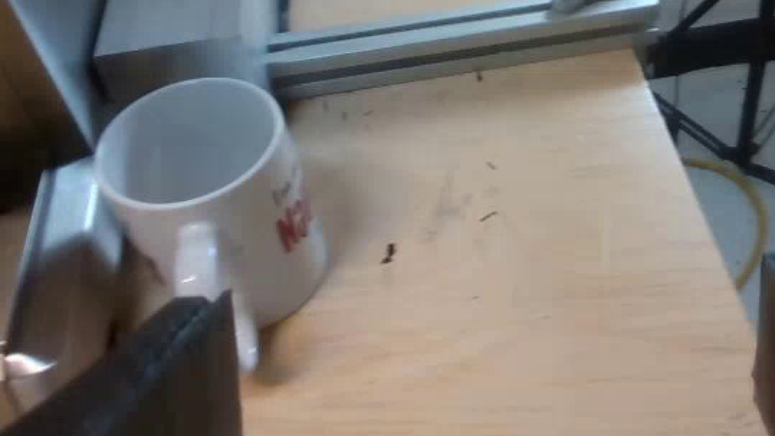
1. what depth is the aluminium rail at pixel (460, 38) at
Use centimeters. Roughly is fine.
52 cm
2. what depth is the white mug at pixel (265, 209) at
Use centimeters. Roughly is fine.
38 cm
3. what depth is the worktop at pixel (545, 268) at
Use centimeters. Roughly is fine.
43 cm
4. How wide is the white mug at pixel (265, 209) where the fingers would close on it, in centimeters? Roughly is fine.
8 cm
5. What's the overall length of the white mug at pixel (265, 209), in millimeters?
121 mm
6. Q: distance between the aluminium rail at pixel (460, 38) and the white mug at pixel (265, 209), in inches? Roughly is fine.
7 in
